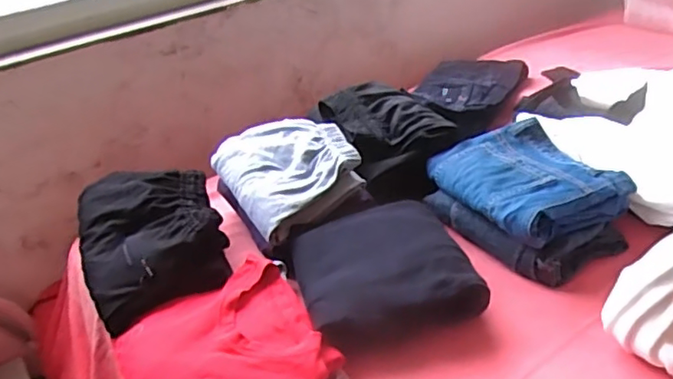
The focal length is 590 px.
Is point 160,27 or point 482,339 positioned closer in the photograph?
point 482,339

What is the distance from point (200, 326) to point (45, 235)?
614 mm

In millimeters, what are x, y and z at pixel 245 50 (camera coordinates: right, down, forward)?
(-191, -293, 1244)

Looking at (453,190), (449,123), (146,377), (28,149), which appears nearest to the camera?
(146,377)

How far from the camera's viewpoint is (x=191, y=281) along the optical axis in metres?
0.801

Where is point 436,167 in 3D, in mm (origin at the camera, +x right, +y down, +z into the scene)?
(155, -34, 915)

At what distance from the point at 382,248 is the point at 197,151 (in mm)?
657

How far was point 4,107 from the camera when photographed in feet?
3.276

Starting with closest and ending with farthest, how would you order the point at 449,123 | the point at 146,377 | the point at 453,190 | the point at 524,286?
the point at 146,377 → the point at 524,286 → the point at 453,190 → the point at 449,123

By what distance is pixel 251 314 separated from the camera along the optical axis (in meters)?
0.730

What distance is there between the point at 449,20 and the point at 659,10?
19.89 inches

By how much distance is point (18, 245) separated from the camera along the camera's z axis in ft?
3.760

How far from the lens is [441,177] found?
0.895 meters

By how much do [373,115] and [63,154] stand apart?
22.66 inches

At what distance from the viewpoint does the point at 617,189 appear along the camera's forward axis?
798 mm

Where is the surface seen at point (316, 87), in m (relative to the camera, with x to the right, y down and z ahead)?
(-0.046, -0.237, 1.383)

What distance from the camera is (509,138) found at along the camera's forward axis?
94.0 cm

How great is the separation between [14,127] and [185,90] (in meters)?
0.331

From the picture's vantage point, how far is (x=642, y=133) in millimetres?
951

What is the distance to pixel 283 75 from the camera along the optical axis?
1324mm

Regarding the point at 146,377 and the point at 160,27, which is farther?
the point at 160,27

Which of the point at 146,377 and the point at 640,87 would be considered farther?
the point at 640,87

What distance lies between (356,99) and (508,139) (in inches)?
10.52
